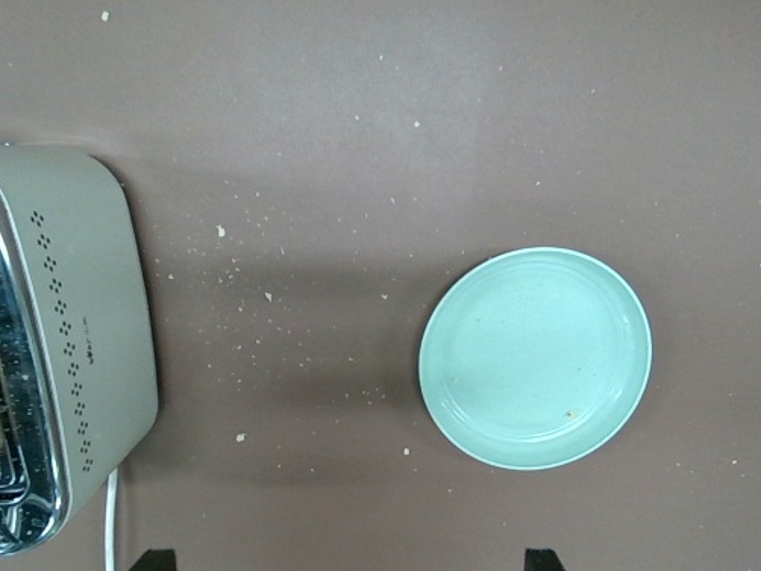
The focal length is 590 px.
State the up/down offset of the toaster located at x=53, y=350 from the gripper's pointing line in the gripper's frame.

In the wrist view, the vertical jog that puts the tool tip in line with the toaster located at x=53, y=350 is 1.6in up.

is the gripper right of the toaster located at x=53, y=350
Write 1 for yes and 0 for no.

1

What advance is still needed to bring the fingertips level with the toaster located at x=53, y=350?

The toaster located at x=53, y=350 lies ahead of the gripper tips, along the gripper axis, by 7.1in.

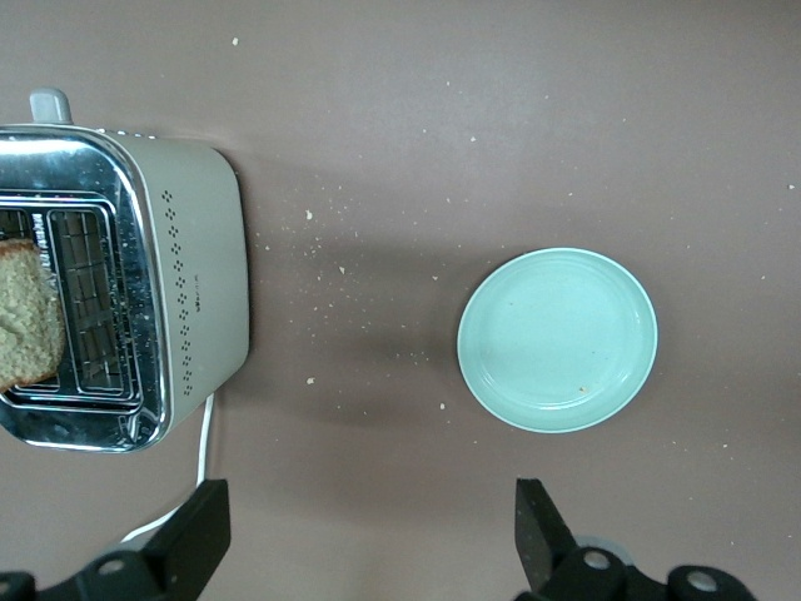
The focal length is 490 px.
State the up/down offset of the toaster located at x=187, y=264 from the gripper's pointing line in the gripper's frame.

In the wrist view, the vertical jog that puts the tool tip in line with the toaster located at x=187, y=264 is 3.0in up.

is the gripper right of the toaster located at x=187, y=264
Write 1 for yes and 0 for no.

1

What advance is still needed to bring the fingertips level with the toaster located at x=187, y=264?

The toaster located at x=187, y=264 lies ahead of the gripper tips, along the gripper axis, by 9.0in.

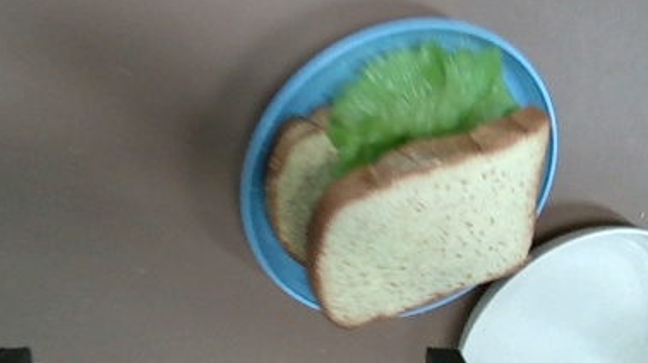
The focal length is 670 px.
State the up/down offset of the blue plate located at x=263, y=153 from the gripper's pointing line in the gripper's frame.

In the wrist view, the vertical jog that puts the tool tip in line with the blue plate located at x=263, y=153 is 0.8in up.

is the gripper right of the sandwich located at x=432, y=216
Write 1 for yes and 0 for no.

0

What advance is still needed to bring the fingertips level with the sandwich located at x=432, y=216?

The sandwich located at x=432, y=216 lies ahead of the gripper tips, along the gripper axis, by 7.1in.

